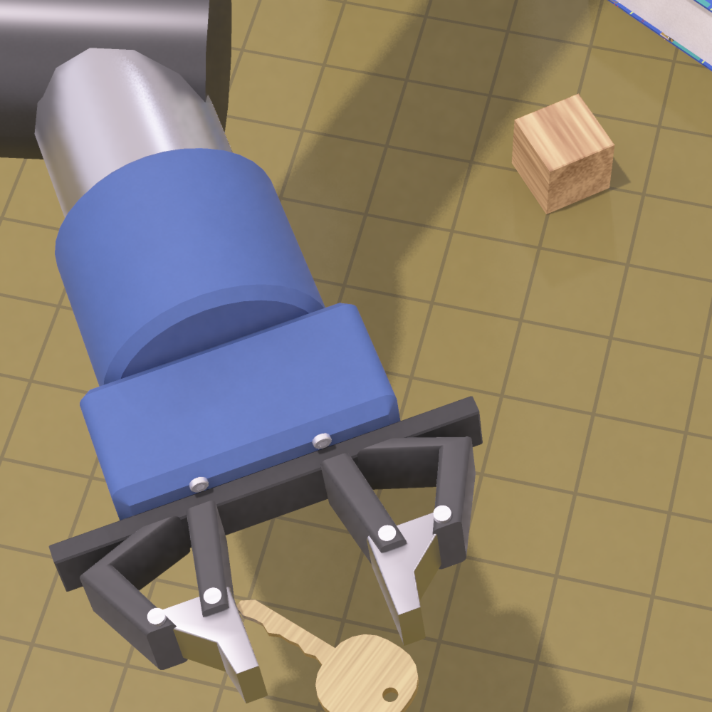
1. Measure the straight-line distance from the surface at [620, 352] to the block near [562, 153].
approx. 0.077 m
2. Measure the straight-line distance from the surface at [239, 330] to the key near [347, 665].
approx. 0.099 m
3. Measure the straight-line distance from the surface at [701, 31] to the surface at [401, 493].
approx. 0.228 m
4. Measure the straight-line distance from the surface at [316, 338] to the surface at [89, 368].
approx. 0.242 m
